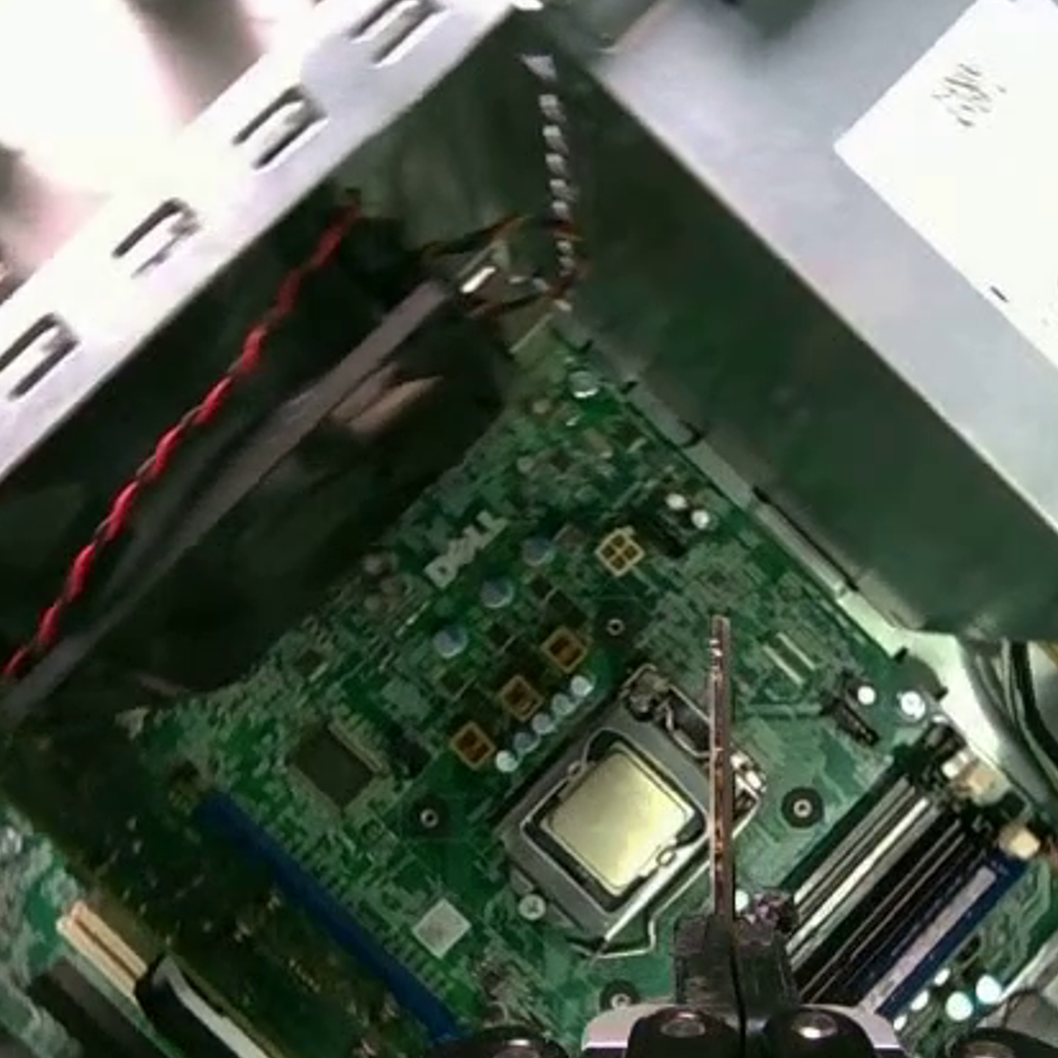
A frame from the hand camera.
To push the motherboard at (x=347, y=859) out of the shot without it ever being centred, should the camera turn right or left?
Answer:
right
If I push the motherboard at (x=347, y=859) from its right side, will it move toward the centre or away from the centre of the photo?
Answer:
away from the centre
